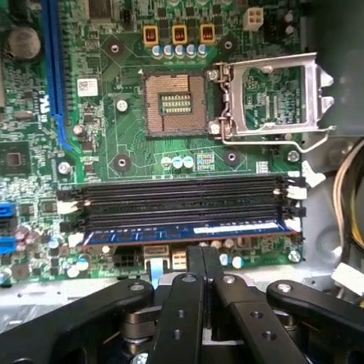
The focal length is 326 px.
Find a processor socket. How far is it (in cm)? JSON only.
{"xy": [173, 102], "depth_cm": 21.6}
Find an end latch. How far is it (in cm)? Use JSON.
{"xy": [294, 227], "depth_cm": 21.2}
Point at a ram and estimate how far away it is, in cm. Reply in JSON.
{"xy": [185, 231], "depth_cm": 21.0}
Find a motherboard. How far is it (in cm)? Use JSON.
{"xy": [121, 142], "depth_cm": 21.8}
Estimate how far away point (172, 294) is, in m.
0.105
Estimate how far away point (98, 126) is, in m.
0.217
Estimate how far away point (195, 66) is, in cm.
21.5
